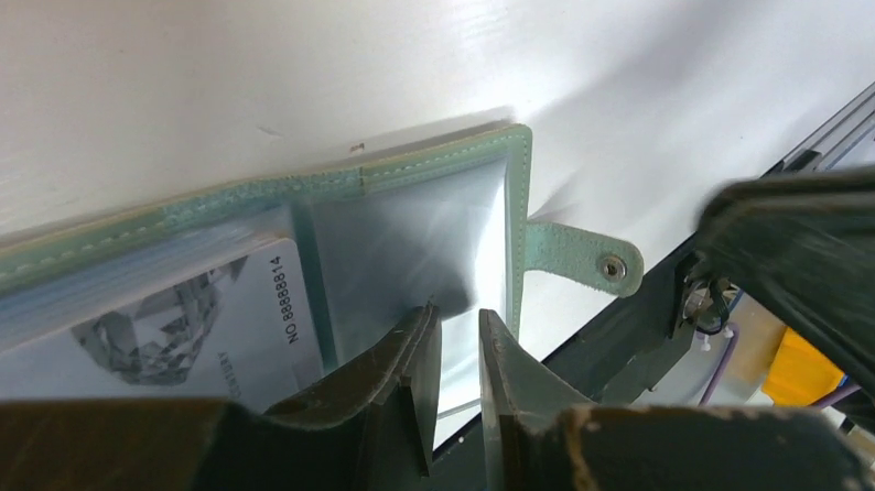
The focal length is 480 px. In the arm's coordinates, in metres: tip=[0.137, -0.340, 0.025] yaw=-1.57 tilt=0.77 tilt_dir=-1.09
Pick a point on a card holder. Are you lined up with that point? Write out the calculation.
Card holder: pixel (412, 230)
Going straight down, the gripper lands at: (434, 297)
Error right in the image ≈ -0.006 m
Error up in the image ≈ 0.028 m
Image right, in the arm's axes = (cos(yaw), sin(yaw)) = (cos(-1.57), sin(-1.57)) = (0.001, -1.000)
Image up, in the arm's axes = (-sin(yaw), cos(yaw)) = (1.000, 0.001)
Move = error right × image right + error up × image up = -0.006 × (0.001, -1.000) + 0.028 × (1.000, 0.001) = (0.028, 0.006) m
Goal = tip + move = (0.137, -0.340) + (0.028, 0.006) = (0.165, -0.334) m
Distance to move = √(0.028² + 0.006²) = 0.029 m
Lined up (within 0.02 m)? 0.029 ≥ 0.02, so no
